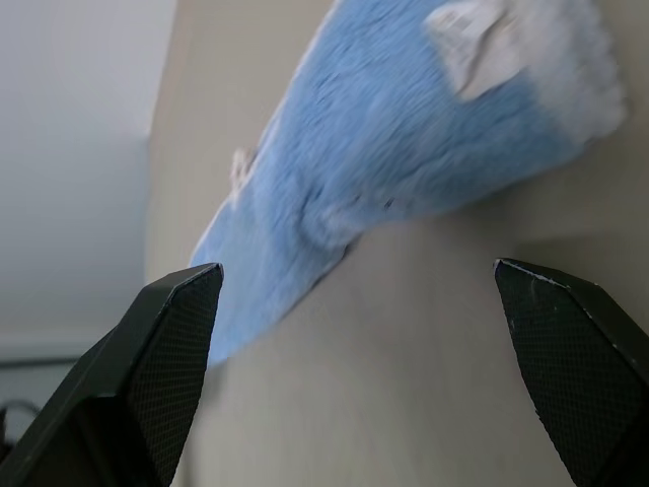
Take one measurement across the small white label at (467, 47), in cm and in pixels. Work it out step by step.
Actual size ≈ 1.5 cm
Edges: (442, 59), (512, 28)
Size in pixels = √((512 − 442)² + (59 − 28)²) = 77 px
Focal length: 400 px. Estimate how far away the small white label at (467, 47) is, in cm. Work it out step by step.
Depth = focal length × actual size ÷ size in pixels = 400 × 1.5 ÷ 77 = 7.8 cm
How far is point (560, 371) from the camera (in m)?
0.074
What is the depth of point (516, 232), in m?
0.092
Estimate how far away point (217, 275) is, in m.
0.098
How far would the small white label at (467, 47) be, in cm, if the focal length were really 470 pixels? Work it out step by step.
Depth = focal length × actual size ÷ size in pixels = 470 × 1.5 ÷ 77 = 9.2 cm
